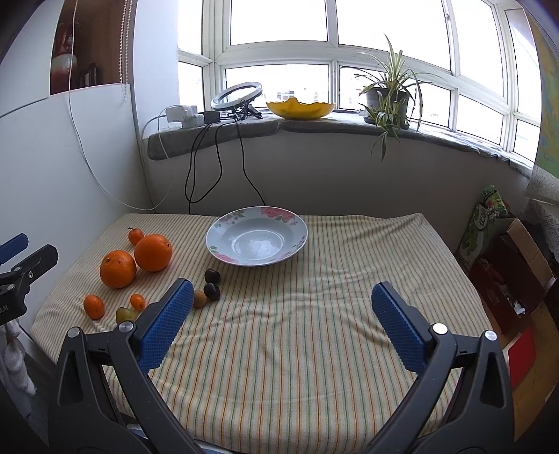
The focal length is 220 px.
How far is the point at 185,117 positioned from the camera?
535mm

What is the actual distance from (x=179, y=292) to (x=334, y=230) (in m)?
0.37

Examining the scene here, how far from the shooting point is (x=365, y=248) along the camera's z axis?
37.5 centimetres

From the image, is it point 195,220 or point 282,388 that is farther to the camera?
point 195,220

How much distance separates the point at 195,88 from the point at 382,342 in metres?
1.34

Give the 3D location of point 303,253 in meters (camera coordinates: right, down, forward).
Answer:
(0.040, 0.057, 0.370)

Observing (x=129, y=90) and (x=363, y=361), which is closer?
(x=363, y=361)

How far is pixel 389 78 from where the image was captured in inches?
18.83

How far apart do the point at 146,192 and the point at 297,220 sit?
22.06 inches

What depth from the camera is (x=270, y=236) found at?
1.341 ft

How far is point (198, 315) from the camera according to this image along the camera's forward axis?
0.26m

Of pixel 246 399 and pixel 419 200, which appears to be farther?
pixel 419 200

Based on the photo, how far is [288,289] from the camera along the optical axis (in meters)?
0.30

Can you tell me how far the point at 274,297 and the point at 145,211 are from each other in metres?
0.59

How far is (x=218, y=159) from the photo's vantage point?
57.0cm

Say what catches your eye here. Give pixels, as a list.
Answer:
- red box [521,353]

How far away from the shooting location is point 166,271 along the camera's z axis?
33.3 cm

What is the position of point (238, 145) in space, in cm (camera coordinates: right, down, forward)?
(-11.4, -20.4, 54.6)
